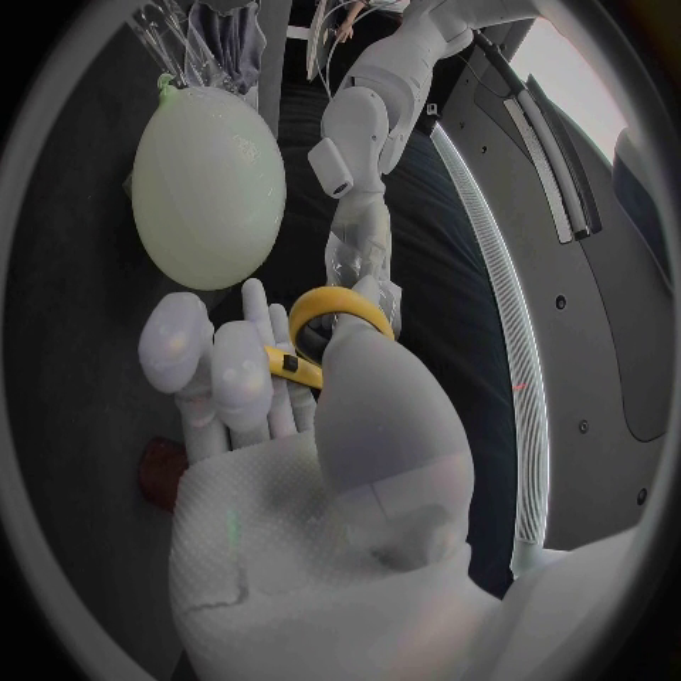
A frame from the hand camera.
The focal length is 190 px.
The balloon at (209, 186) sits 10.3 cm from the camera.
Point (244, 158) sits 11.0 cm from the camera.
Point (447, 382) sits 87.0 cm from the camera.
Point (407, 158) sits 141.0 cm from the camera.
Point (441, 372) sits 87.6 cm from the camera.
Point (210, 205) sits 11.2 cm from the camera.
